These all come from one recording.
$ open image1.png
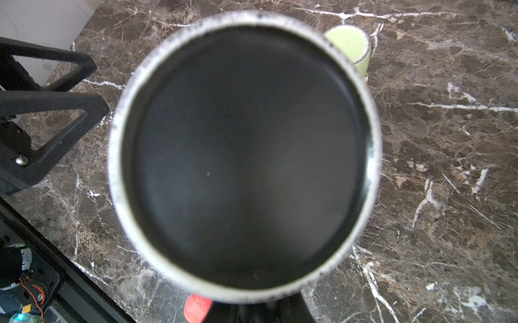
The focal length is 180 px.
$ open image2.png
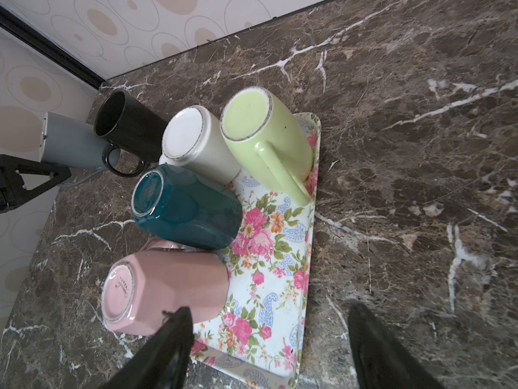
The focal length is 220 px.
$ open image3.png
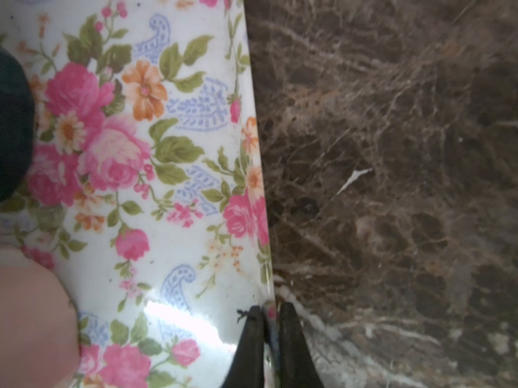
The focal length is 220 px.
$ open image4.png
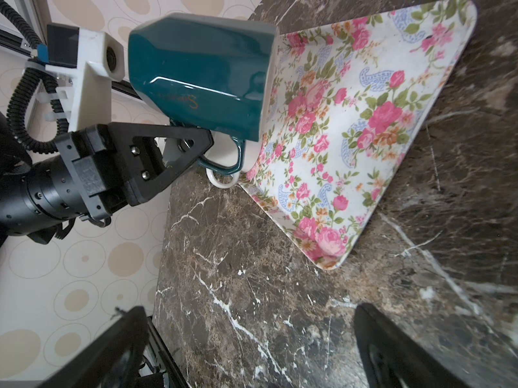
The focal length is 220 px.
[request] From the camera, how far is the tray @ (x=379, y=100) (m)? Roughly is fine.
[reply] roughly 0.20 m
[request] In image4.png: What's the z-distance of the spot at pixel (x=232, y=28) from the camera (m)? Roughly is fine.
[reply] roughly 0.15 m
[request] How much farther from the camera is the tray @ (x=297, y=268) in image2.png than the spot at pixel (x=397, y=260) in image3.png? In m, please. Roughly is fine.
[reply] 0.15 m
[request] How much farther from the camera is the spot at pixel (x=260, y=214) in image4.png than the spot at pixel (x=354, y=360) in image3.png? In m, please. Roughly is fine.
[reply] 0.22 m
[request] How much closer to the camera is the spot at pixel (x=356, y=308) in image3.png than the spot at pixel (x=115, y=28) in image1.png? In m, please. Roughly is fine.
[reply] 0.35 m
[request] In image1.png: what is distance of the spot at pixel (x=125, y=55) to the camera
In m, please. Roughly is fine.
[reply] roughly 0.42 m
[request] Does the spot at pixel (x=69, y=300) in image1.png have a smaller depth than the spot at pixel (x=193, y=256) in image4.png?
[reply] yes
